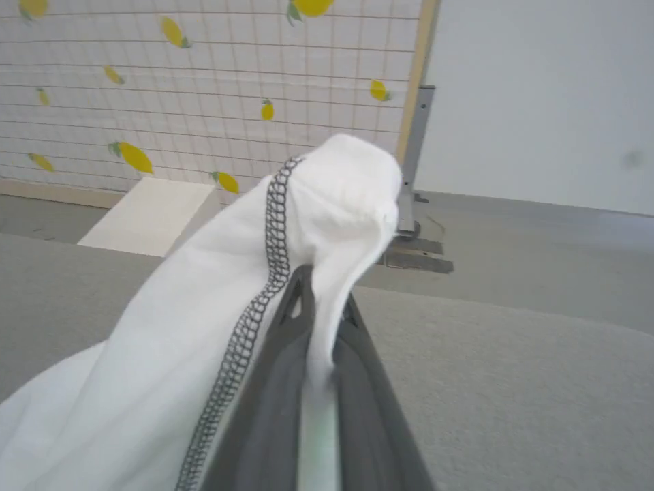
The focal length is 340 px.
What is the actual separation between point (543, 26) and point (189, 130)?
81.4 centimetres

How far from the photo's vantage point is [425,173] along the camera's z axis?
984mm

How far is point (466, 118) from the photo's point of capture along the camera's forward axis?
86.0 cm

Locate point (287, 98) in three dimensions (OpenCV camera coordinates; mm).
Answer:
(-85, -312, 705)

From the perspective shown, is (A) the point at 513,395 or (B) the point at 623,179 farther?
(B) the point at 623,179

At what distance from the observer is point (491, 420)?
10.89 inches

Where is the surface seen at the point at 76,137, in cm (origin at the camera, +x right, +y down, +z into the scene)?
(-69.0, -29.8, 86.6)

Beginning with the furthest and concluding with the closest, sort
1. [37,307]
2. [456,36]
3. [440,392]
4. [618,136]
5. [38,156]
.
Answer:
[38,156] → [618,136] → [456,36] → [37,307] → [440,392]

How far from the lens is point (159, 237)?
747 millimetres

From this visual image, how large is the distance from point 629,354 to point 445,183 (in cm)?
71.7

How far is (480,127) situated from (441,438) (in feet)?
2.661

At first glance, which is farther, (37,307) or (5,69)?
(5,69)

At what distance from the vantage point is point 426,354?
32.0 cm

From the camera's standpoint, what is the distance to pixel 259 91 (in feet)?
2.317

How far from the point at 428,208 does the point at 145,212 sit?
0.827 m

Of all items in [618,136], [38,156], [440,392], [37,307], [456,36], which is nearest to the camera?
[440,392]

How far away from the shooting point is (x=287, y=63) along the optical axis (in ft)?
2.155

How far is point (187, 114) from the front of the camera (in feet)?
2.518

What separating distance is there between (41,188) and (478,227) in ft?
4.596

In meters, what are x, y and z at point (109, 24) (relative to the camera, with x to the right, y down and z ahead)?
(-0.454, -0.461, 0.652)

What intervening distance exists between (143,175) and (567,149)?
44.64 inches

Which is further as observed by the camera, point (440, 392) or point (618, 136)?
point (618, 136)

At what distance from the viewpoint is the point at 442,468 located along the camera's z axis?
247 millimetres
